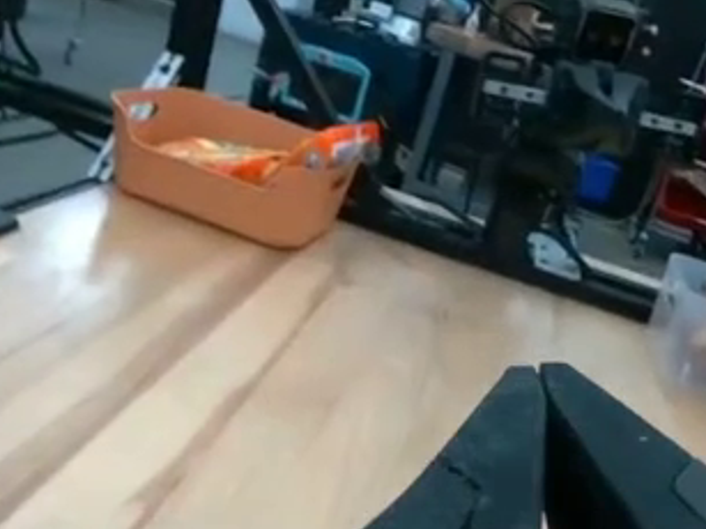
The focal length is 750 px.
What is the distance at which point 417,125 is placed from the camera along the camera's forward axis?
2.838 metres

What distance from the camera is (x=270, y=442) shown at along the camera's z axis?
0.396m

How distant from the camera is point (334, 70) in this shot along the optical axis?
8.702ft

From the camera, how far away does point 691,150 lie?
569mm

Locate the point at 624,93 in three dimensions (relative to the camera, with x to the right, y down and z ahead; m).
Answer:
(0.200, -0.126, 0.526)

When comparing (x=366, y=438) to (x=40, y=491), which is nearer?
(x=40, y=491)

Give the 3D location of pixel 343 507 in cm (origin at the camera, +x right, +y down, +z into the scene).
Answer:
(-0.3, 11.7, 36.3)

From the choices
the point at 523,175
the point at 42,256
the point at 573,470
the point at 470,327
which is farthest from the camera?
the point at 523,175

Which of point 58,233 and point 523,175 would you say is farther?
point 523,175

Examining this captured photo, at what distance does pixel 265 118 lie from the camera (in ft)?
2.388

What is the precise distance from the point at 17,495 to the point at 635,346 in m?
0.520

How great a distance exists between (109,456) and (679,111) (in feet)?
1.535

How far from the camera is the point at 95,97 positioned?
0.847m

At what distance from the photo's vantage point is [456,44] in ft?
8.902

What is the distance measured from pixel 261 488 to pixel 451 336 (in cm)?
24.7

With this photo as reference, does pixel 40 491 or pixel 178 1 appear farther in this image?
pixel 178 1

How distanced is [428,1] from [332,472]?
8.591ft

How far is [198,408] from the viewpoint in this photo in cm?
41.0

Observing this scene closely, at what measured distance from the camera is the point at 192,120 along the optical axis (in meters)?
0.746

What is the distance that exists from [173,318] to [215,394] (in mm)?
84

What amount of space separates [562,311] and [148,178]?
389 mm

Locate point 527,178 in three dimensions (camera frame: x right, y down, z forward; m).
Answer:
(0.172, -0.084, 0.713)

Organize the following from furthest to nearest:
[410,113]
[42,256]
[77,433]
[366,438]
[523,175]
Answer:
[410,113]
[523,175]
[42,256]
[366,438]
[77,433]
